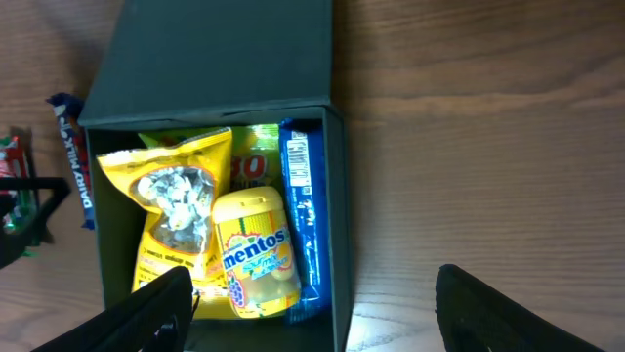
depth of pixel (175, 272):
8.7cm.
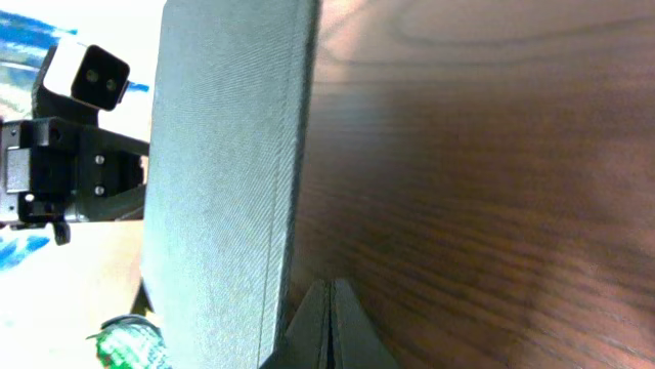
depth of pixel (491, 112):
16.3cm.
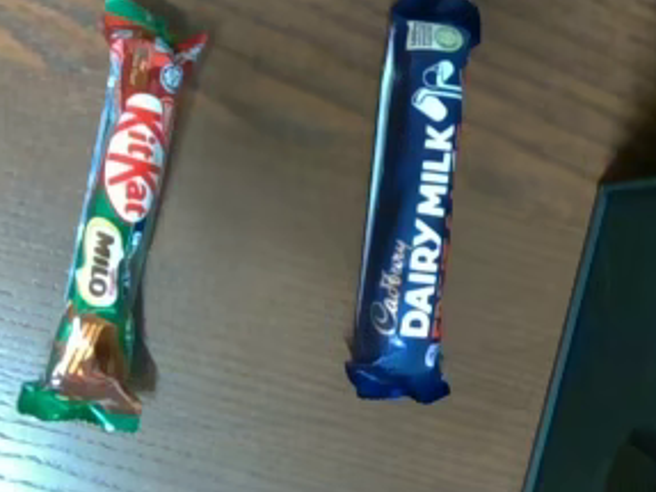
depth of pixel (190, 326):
26.4cm.
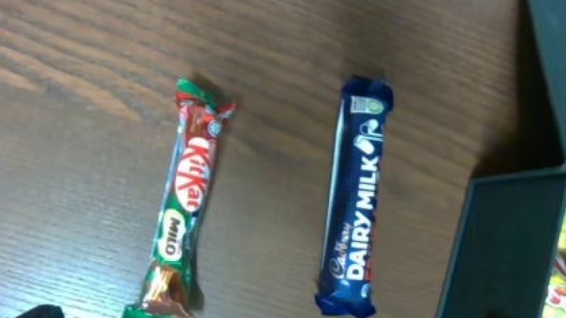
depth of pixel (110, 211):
25.7cm.
